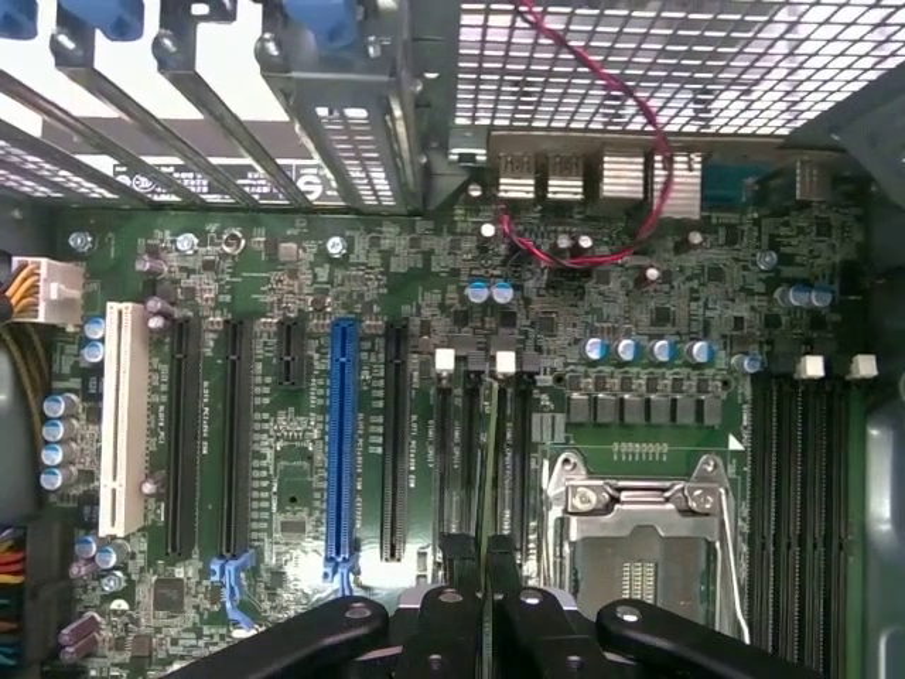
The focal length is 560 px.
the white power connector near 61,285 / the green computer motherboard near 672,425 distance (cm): 23.4
